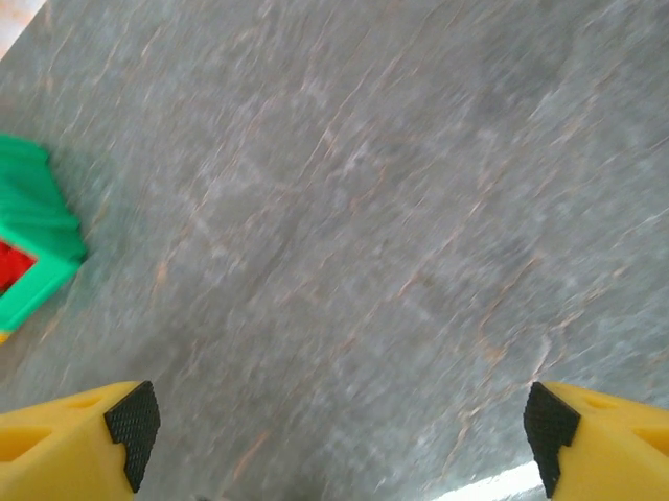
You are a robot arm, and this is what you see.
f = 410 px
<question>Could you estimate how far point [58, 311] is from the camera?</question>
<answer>About 425mm</answer>
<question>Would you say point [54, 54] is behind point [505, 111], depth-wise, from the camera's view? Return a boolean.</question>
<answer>True</answer>
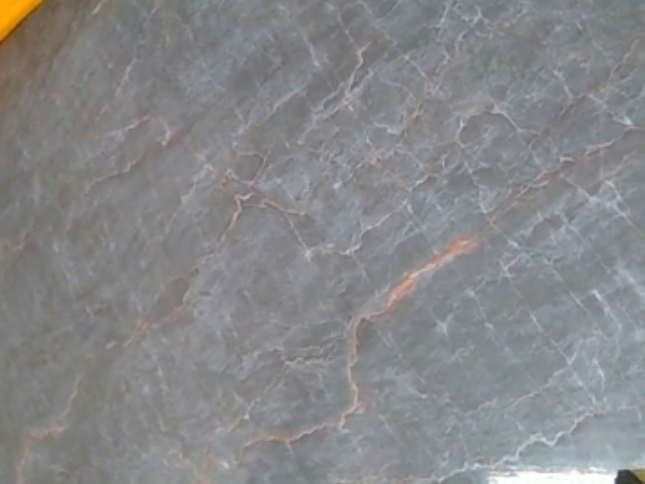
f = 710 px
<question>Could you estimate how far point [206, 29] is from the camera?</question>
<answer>About 377mm</answer>
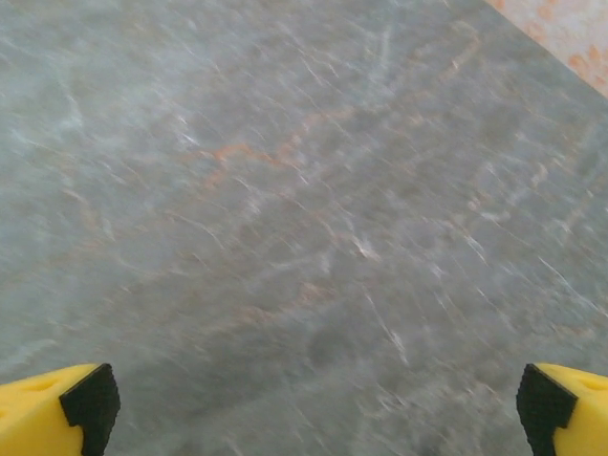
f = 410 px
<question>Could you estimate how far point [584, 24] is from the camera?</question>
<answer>About 244mm</answer>
